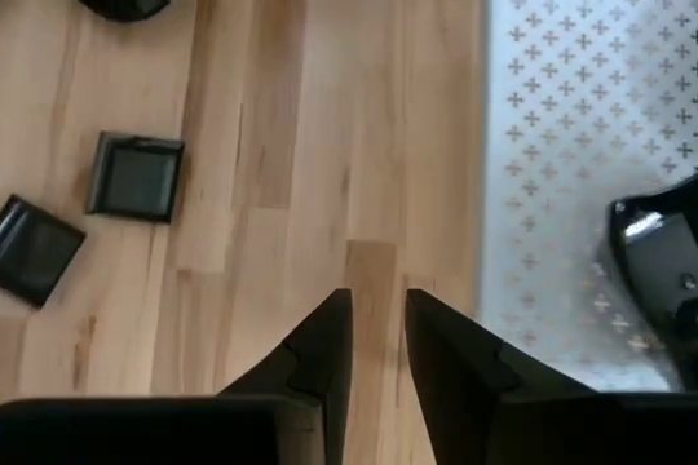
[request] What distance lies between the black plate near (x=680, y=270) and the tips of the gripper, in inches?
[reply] 5.2 inches
